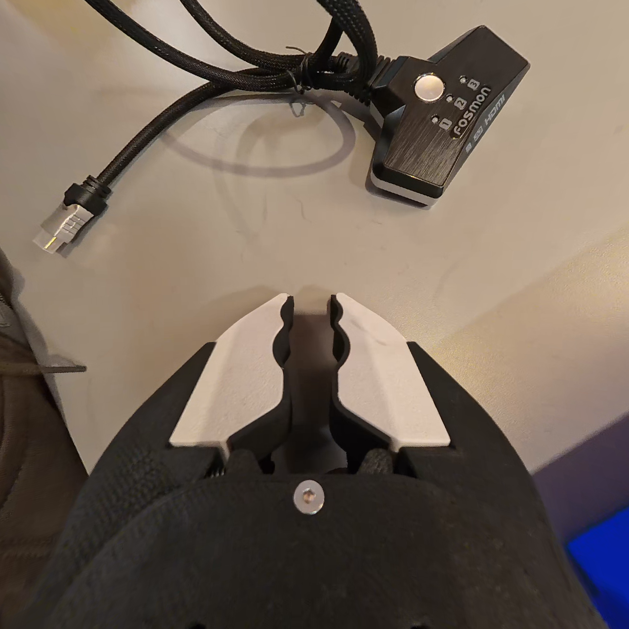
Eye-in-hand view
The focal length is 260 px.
The surface at (579,217) is at a depth of 14 centimetres.
The surface at (333,65) is at a depth of 15 centimetres.
The surface at (417,223) is at a depth of 15 centimetres.
The surface at (18,390) is at a depth of 15 centimetres.
The surface at (438,251) is at a depth of 14 centimetres.
